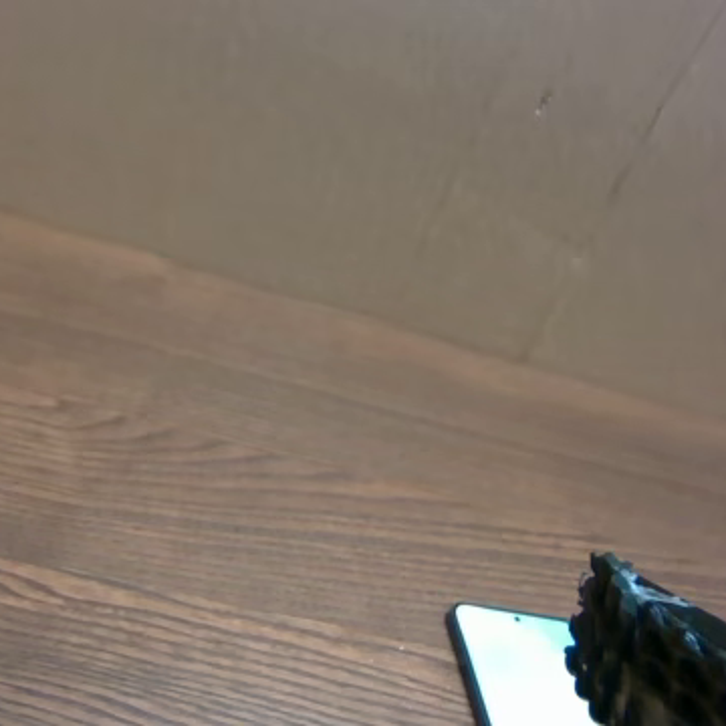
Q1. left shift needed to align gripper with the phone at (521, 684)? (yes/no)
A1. No.

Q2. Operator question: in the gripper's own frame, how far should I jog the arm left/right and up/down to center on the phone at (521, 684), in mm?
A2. Right 114 mm / down 195 mm.

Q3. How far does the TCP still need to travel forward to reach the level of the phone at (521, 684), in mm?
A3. About 136 mm.

